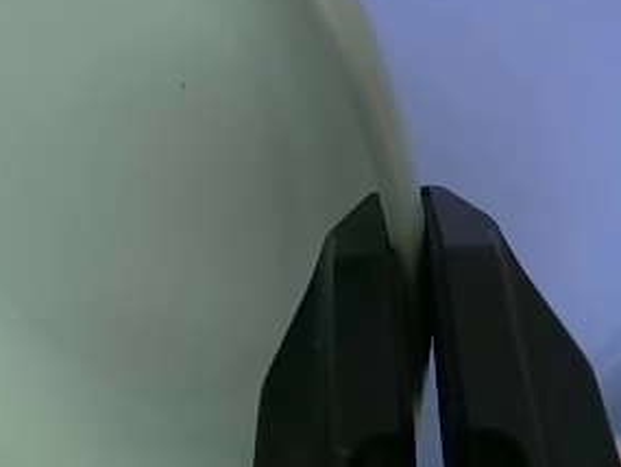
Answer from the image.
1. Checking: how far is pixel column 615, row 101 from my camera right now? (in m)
0.213 m
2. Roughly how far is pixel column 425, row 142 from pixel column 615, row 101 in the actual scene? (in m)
0.053 m
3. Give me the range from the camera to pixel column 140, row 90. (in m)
0.162 m
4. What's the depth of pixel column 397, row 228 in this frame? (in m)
0.115 m
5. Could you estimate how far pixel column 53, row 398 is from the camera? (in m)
0.201 m
